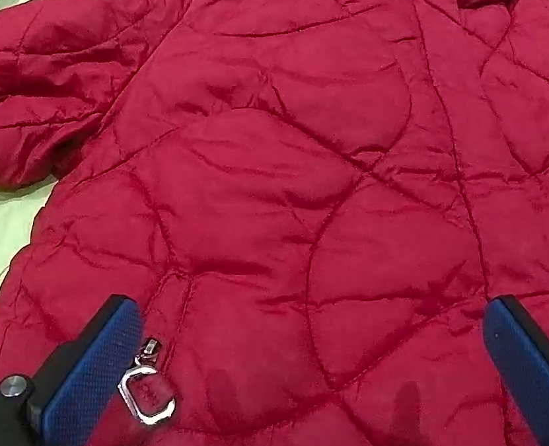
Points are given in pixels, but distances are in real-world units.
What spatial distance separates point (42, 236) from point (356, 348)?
16.6cm

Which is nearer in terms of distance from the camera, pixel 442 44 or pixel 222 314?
pixel 222 314

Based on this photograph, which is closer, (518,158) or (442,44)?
(518,158)

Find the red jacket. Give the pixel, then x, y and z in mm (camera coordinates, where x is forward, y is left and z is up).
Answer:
[330, 158], at (210, -29, 33)

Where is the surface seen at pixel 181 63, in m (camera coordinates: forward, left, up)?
(0.231, 0.058, 0.095)

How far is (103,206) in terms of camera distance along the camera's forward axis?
197mm

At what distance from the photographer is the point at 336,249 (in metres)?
0.19

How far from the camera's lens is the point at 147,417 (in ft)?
0.48

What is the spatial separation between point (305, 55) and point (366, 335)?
6.73 inches

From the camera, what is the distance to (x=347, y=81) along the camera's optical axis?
23.4 centimetres

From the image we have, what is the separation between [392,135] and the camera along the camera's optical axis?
0.720 ft

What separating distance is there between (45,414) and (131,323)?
4.5 centimetres

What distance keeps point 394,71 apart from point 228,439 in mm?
231

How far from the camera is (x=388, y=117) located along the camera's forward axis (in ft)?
0.74

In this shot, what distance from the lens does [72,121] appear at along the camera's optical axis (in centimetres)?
23.2

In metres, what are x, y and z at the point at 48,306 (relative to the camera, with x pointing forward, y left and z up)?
(0.168, 0.106, -0.041)

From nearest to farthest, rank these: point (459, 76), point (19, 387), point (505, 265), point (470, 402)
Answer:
point (19, 387), point (470, 402), point (505, 265), point (459, 76)

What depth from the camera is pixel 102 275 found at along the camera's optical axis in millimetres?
179
